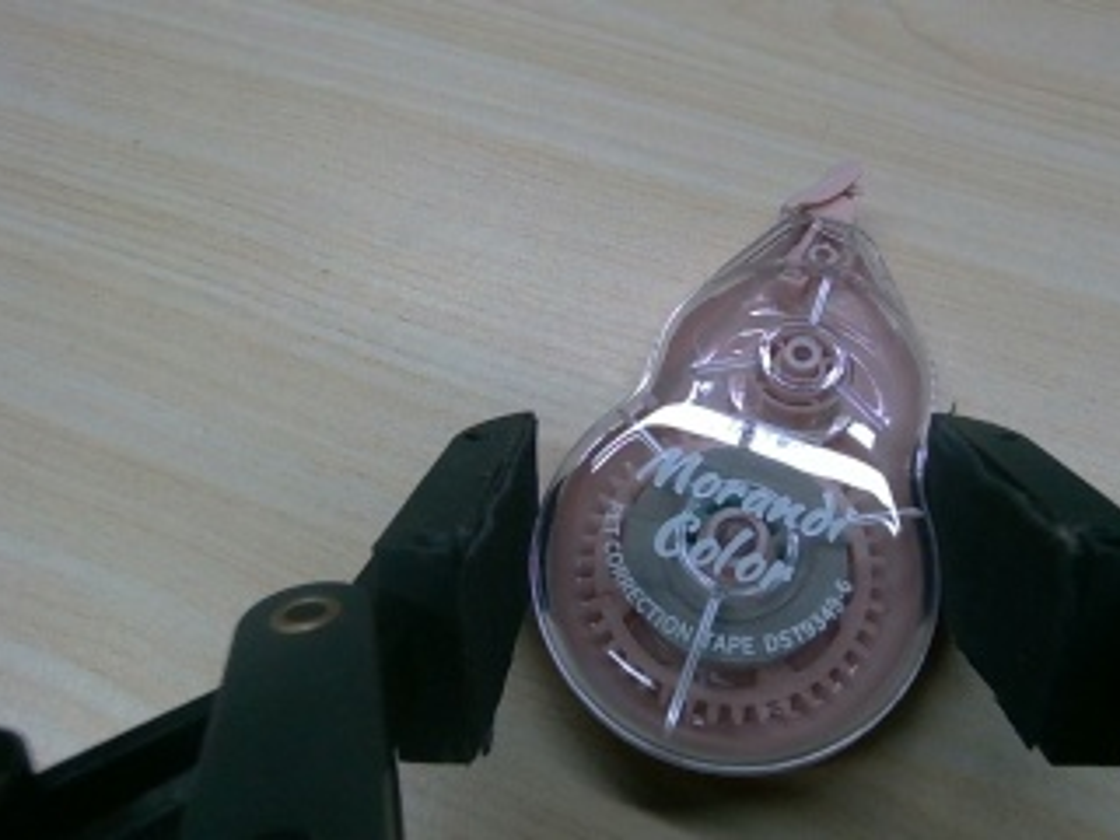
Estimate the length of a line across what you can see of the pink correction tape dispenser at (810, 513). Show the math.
True size ≈ 4.5 cm
Endpoints: (637, 383), (936, 608)
Size in the image = √((936 - 637)² + (608 - 383)²) = 374 px
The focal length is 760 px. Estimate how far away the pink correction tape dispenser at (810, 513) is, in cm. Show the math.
Depth = focal length × true size / size in the image = 760 × 4.5 / 374 = 9.1 cm
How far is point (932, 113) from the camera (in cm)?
15.1
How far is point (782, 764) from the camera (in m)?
0.080
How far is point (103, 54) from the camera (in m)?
0.162
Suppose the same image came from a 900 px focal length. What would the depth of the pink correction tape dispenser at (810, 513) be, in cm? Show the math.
Depth = focal length × true size / size in the image = 900 × 4.5 / 374 = 10.8 cm
